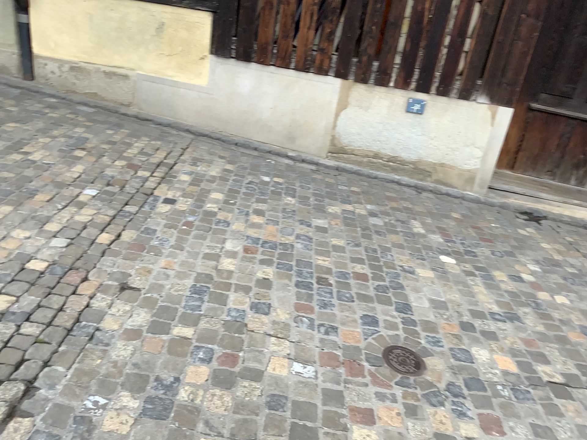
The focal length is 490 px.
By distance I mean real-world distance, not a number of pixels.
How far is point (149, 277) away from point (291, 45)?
8.51 feet

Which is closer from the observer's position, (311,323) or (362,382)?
(362,382)

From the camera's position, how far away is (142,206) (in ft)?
9.82

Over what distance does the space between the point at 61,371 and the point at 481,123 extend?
3.79 m

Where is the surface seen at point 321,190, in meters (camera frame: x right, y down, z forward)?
(0.26, -0.24, 3.87)

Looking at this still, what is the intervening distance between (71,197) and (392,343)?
2.01 m

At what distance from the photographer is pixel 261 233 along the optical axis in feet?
9.80

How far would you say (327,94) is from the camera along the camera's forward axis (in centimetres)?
425

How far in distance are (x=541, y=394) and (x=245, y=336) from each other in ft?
4.19

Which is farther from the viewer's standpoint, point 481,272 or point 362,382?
point 481,272

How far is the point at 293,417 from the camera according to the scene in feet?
5.64

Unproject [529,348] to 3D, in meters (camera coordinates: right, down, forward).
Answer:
(1.16, 0.62, 2.34)

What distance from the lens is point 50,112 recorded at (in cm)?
418

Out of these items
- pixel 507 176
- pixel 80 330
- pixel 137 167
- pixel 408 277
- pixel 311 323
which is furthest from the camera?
pixel 507 176

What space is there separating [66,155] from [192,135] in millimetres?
1263

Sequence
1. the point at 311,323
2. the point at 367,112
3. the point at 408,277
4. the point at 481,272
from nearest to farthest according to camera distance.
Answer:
the point at 311,323, the point at 408,277, the point at 481,272, the point at 367,112

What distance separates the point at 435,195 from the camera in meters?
4.29

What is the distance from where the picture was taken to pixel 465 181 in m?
4.45

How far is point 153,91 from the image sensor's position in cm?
446

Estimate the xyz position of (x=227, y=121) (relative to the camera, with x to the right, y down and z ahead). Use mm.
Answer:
(-564, -902, 4438)

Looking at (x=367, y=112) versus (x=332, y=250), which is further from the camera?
(x=367, y=112)

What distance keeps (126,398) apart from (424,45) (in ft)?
11.6

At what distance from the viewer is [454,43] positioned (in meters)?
3.97
